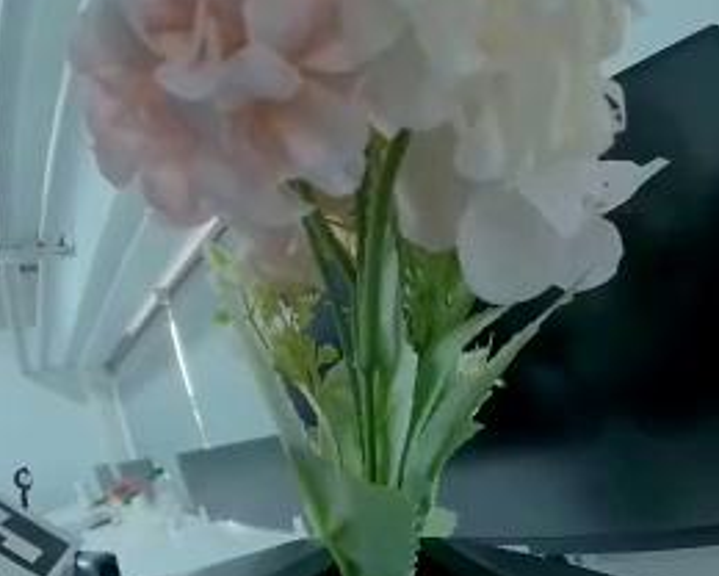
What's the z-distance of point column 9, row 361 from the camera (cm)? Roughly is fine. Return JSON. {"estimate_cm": 282}
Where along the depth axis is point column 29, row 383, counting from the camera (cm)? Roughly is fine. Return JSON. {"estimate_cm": 282}
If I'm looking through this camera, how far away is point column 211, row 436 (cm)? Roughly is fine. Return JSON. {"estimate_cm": 170}
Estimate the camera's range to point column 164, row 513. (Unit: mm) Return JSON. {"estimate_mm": 1210}
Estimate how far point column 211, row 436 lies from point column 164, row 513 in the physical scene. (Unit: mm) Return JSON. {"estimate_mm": 501}
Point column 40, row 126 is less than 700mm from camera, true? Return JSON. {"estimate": false}
